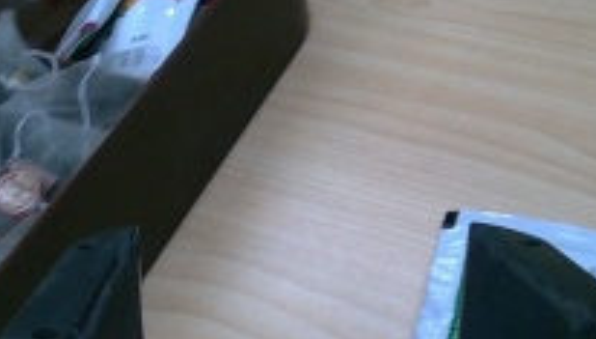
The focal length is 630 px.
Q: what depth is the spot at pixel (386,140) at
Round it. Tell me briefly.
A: The estimated depth of the spot at pixel (386,140) from the camera is 26 centimetres.
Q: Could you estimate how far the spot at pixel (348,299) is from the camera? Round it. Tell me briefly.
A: The camera is separated from the spot at pixel (348,299) by 22 centimetres.
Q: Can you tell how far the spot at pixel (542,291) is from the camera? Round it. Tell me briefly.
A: The z-distance from the camera to the spot at pixel (542,291) is 8 centimetres.
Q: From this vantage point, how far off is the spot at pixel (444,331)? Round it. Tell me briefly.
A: The distance between the lens and the spot at pixel (444,331) is 20 centimetres.
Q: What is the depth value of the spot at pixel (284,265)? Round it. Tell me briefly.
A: The spot at pixel (284,265) is at a depth of 23 centimetres.
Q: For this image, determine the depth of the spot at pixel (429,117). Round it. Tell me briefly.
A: Relative to the camera, the spot at pixel (429,117) sits at a depth of 27 centimetres.
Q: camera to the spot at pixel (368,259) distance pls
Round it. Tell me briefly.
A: Measured from the camera, the spot at pixel (368,259) is 23 centimetres away.
